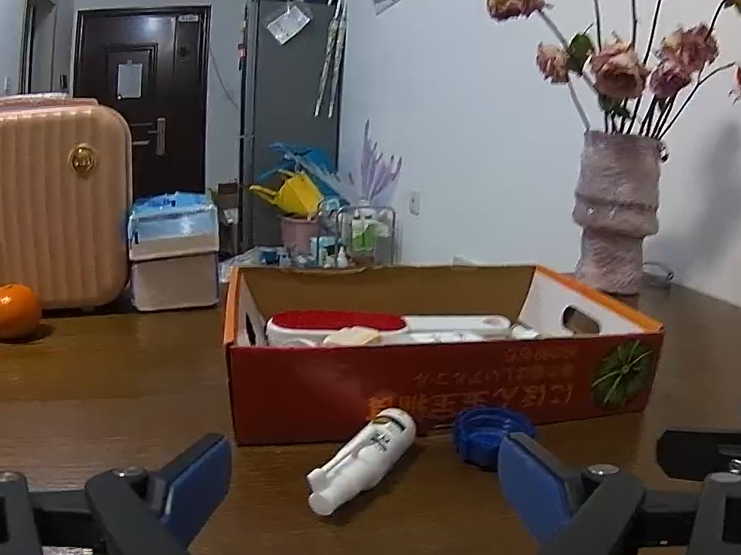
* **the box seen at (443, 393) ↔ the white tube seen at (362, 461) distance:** 8.8 cm
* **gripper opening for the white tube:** 2.8 cm
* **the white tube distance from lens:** 30.1 cm
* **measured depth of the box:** 36.6 cm
